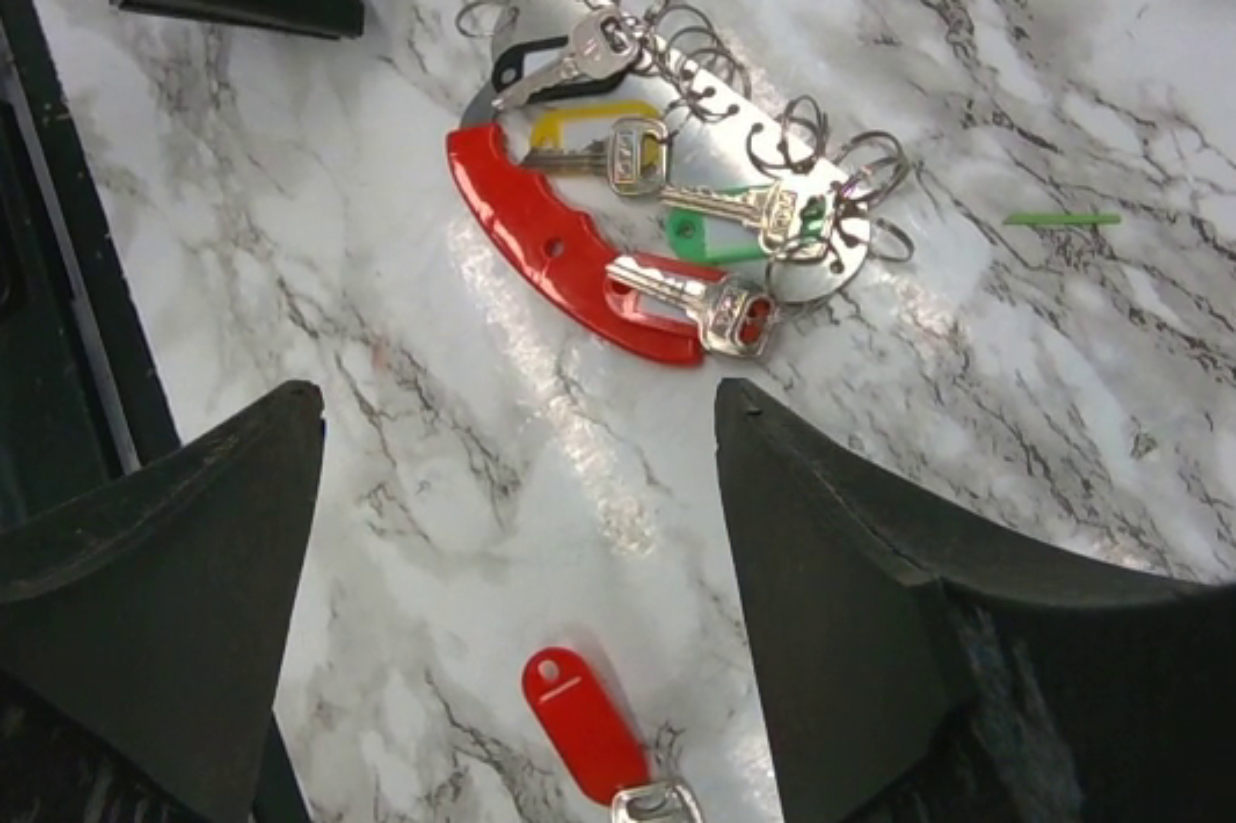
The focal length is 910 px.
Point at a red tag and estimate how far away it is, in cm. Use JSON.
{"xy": [599, 749], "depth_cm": 25.9}
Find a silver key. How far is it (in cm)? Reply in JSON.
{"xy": [629, 154], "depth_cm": 29.2}
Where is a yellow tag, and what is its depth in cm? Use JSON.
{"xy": [548, 135], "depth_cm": 30.8}
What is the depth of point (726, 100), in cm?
29.0
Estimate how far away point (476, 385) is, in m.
0.30
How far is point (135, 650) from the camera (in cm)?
8.2
